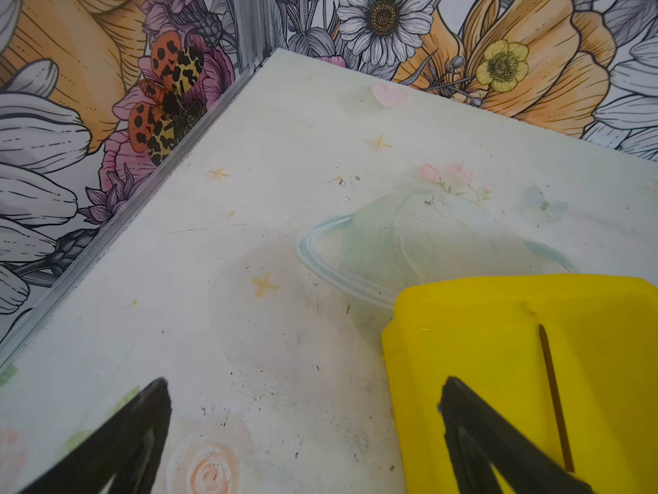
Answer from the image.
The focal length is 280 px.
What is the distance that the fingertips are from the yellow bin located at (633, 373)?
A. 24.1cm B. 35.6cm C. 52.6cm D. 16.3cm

A. 24.1cm

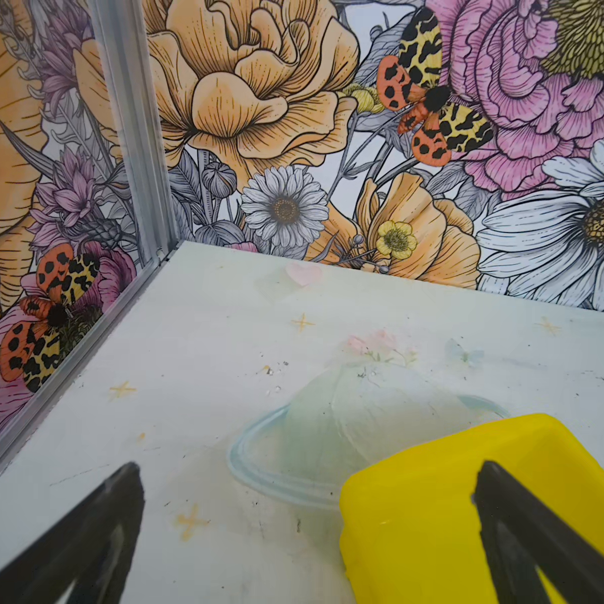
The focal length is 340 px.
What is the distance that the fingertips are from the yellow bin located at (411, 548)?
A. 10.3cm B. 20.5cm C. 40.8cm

B. 20.5cm

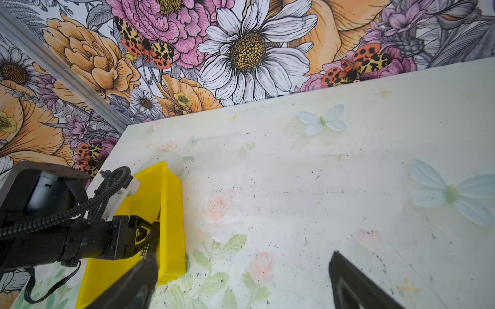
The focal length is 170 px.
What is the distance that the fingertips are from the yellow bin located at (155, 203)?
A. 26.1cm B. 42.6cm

B. 42.6cm

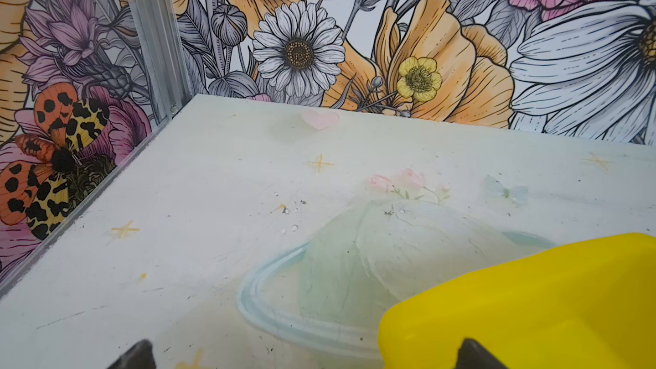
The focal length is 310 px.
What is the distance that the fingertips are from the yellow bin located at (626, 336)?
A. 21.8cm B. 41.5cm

A. 21.8cm

